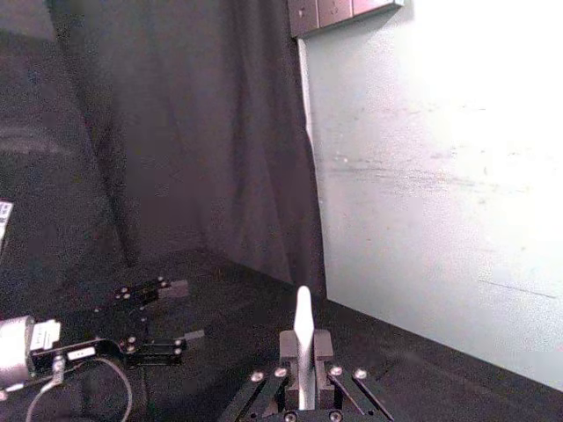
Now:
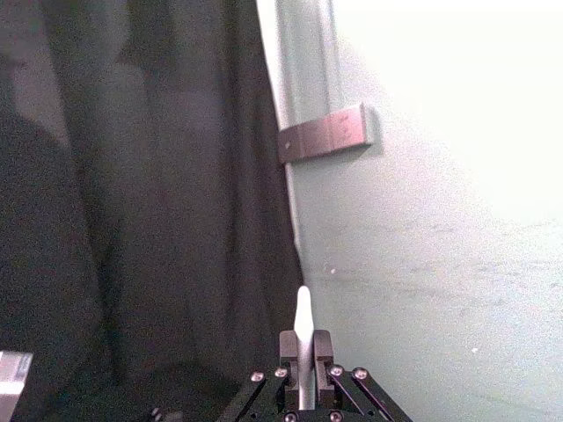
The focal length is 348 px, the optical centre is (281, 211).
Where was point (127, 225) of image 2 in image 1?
[124, 105]
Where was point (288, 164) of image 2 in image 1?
[302, 38]
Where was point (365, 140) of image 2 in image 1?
[394, 0]
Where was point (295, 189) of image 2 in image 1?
[307, 69]
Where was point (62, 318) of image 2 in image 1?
[67, 201]
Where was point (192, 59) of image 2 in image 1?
out of view
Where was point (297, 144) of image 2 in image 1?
[313, 11]
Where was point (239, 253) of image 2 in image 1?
[246, 140]
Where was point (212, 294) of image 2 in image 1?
[219, 182]
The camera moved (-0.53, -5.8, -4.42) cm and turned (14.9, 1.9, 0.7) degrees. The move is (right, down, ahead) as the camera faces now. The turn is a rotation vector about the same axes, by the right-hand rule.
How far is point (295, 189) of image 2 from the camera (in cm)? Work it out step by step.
In image 1: (307, 69)
Lens distortion: small
Without the rotation = (307, 69) rotated by (-14.9, -1.9, -0.7) degrees = (293, 166)
Parallax in y = 166 - 189 = -23 px
Pixels from centre = 166 - 211 = -45 px
Depth = (focal length * move down - pixels from centre * move ahead) / parallax = (348 * (-5.8) - (-45) * (-4.42)) / (-23) = (-2018.4 - 198.9) / (-23) = -2217.3 / (-23) = 96.4 cm
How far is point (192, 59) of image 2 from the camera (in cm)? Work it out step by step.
In image 1: out of view, so can't triangulate
Depth by eye: about 84.0 cm
